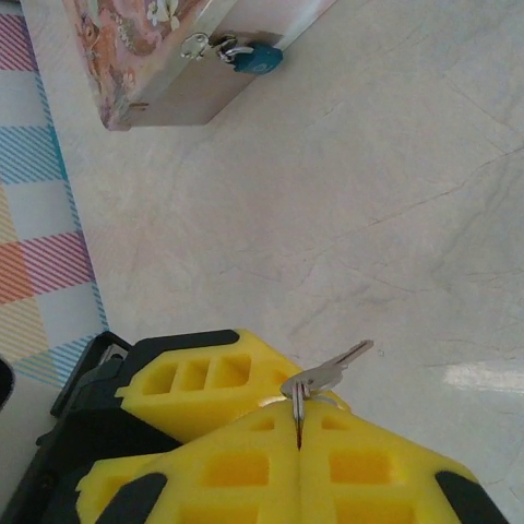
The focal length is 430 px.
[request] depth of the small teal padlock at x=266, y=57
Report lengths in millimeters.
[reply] 274 mm
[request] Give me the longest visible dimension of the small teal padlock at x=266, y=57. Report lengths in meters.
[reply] 0.030 m
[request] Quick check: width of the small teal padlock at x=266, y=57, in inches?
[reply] 0.8 in
